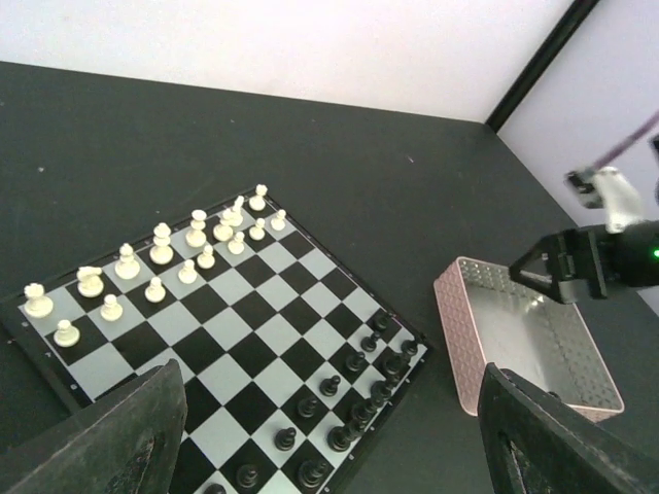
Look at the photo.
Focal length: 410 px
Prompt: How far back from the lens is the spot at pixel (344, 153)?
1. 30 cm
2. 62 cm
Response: 2

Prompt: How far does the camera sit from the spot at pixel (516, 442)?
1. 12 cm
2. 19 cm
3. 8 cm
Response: 3

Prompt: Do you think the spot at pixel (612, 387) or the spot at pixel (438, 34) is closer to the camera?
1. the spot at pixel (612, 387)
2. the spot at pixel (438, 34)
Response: 1

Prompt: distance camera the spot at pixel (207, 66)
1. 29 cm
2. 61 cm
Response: 2

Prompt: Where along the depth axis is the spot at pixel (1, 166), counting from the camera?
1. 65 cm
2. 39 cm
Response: 2

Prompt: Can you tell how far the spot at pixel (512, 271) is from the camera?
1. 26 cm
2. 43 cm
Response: 2

